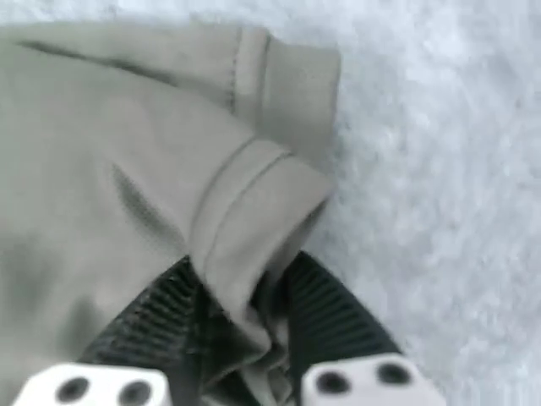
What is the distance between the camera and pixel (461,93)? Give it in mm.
134
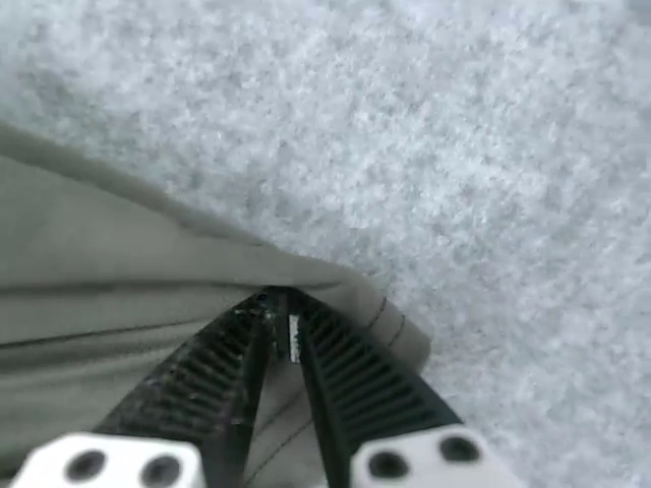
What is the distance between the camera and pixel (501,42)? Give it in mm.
113
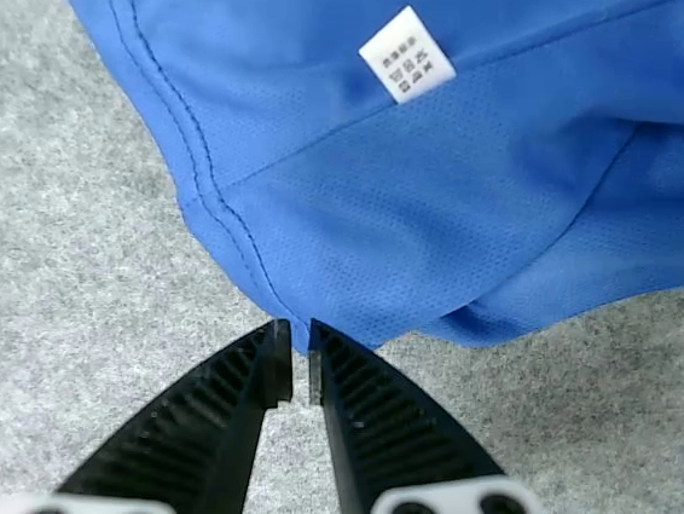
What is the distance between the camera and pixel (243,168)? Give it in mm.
157
